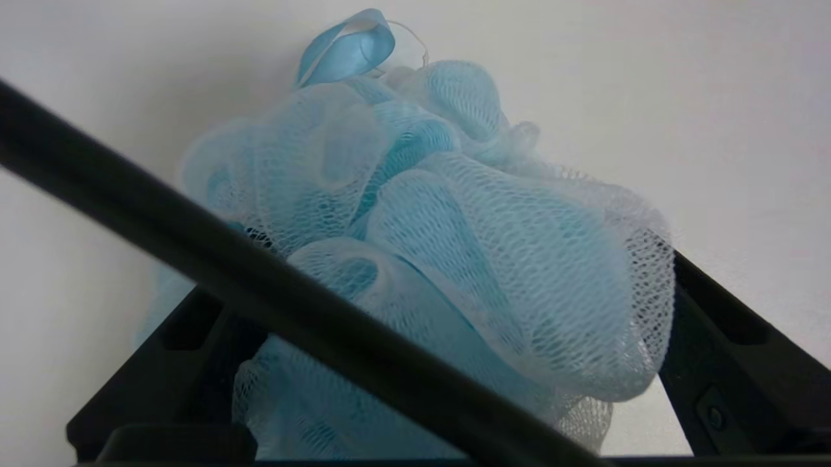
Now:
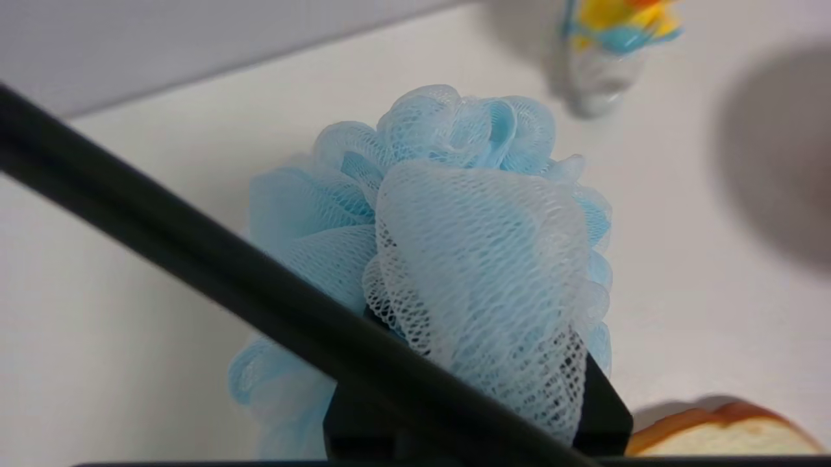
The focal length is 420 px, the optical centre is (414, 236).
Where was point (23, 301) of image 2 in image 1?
out of view
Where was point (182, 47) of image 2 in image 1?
out of view
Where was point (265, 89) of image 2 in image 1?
out of view
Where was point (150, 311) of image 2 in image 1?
[79, 225]
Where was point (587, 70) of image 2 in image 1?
out of view
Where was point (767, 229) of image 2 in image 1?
out of view
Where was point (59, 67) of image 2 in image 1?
out of view
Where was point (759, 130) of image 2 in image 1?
out of view
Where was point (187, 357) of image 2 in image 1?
[136, 295]
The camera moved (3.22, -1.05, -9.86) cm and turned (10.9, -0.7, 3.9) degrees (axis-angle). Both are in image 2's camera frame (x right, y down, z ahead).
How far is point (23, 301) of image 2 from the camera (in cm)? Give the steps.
In image 1: out of view, so can't triangulate
Estimated depth ≈ 30.5 cm
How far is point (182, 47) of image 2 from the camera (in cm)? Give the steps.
In image 1: out of view, so can't triangulate
Estimated depth ≈ 29.2 cm
